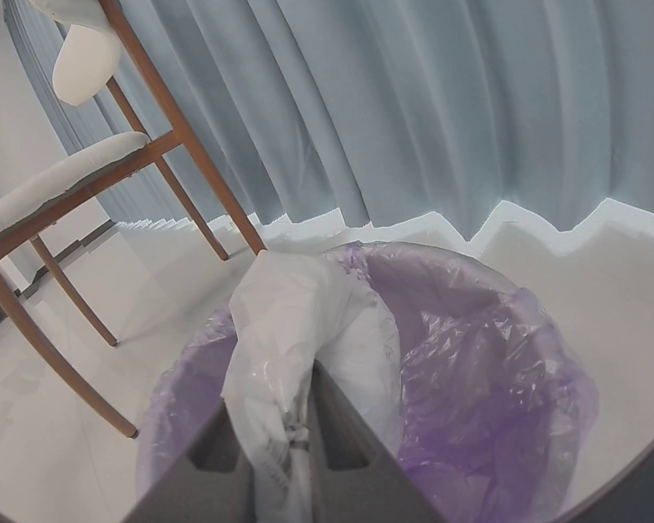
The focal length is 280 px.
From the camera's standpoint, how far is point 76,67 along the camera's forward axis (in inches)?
14.65

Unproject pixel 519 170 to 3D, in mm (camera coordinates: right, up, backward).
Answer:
(355, 151, -441)

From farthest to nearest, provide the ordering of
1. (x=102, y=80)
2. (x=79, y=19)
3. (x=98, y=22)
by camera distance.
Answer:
(x=102, y=80) > (x=98, y=22) > (x=79, y=19)

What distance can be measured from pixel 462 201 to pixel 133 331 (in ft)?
2.94

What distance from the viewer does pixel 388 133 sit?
1.589 feet

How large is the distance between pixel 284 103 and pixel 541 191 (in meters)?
0.55

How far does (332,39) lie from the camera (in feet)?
1.24

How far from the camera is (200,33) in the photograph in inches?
19.39

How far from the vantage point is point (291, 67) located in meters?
0.42

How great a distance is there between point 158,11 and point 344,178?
25.01 inches

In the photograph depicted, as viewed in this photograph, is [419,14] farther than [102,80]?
No

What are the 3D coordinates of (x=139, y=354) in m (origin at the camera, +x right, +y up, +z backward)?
(-0.476, -0.260, -0.615)

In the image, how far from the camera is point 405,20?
0.28m

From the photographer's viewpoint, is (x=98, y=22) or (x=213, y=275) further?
(x=213, y=275)

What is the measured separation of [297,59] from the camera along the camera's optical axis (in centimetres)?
41.1

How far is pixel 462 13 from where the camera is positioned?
0.30 metres

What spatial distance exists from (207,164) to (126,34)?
266 millimetres

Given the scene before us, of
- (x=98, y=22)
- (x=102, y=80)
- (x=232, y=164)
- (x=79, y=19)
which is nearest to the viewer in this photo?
(x=79, y=19)

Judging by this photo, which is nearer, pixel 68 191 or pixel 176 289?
pixel 68 191

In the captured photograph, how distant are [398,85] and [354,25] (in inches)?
5.13

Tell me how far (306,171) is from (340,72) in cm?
28.9

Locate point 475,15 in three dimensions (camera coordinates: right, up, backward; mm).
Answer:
(246, 361, -304)

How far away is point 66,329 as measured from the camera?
0.86 m
